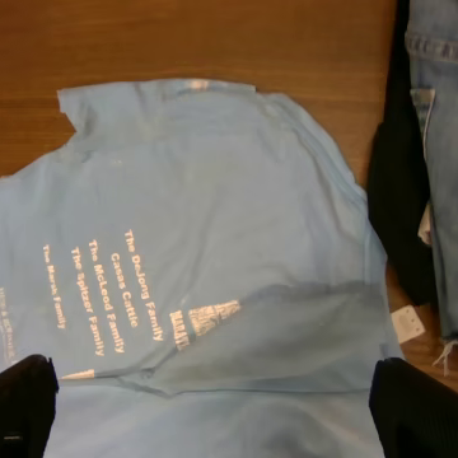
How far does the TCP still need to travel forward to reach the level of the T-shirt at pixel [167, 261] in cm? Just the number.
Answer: 28.2
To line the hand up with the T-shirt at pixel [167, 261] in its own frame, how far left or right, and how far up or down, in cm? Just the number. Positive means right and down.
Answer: -4.6, 12.7
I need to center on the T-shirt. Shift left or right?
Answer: left
